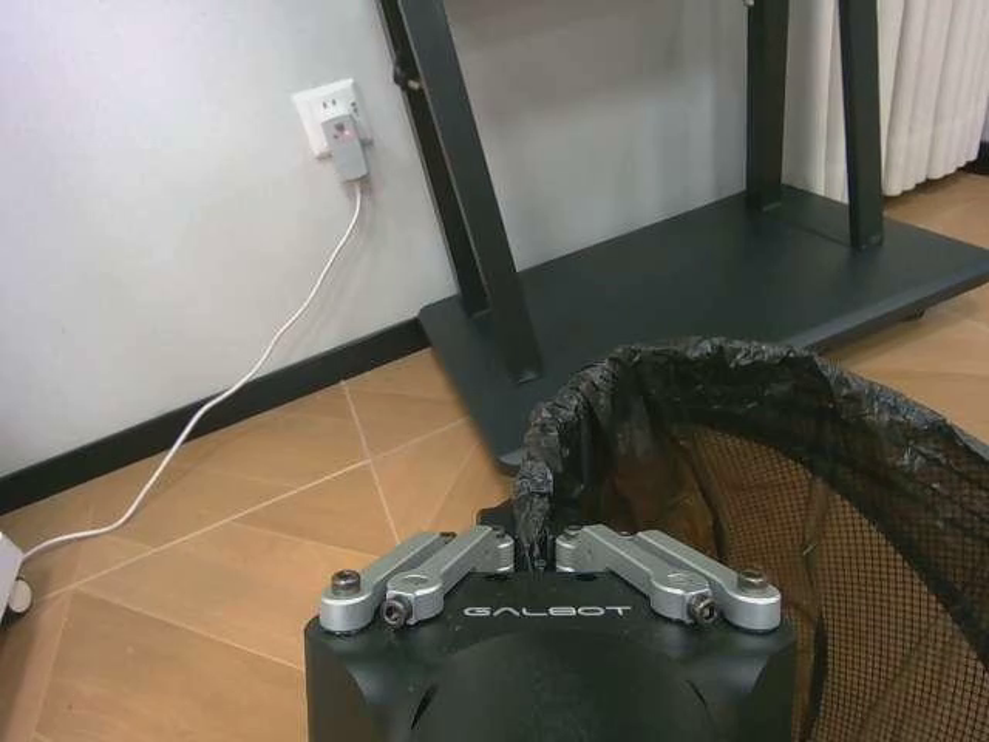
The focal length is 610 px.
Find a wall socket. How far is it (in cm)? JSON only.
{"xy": [320, 104], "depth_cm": 82.0}
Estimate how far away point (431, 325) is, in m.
0.938
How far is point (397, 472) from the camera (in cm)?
81.8
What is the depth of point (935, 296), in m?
0.751
